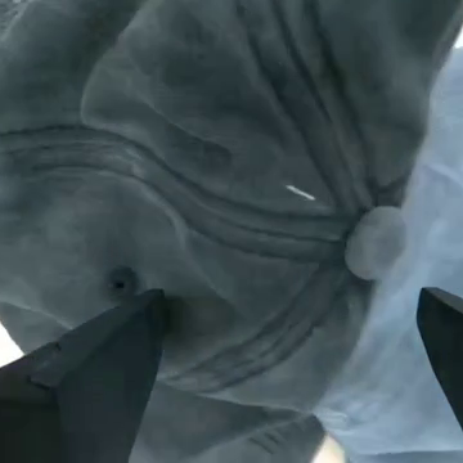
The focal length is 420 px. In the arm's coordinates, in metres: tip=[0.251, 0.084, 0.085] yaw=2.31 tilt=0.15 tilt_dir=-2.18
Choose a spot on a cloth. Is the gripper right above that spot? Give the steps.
Cloth: pixel (171, 143)
Going straight down, the gripper lands at: (288, 305)
Error right in the image ≈ -0.030 m
Error up in the image ≈ 0.042 m
Image right, in the arm's axes = (cos(yaw), sin(yaw)) = (cos(2.31), sin(2.31)) = (-0.674, 0.739)
Image up, in the arm's axes = (-sin(yaw), cos(yaw)) = (-0.739, -0.674)
Move = error right * image right + error up * image up = -0.030 * (-0.674, 0.739) + 0.042 * (-0.739, -0.674) = (-0.011, -0.050) m
Target = tip + move = (0.251, 0.084) + (-0.011, -0.050) = (0.240, 0.034) m
Length of the move = sqrt((-0.011)^2 + (-0.050)^2) = 0.051 m
Lined up (within 0.02 m)? 0.051 >= 0.02, so no
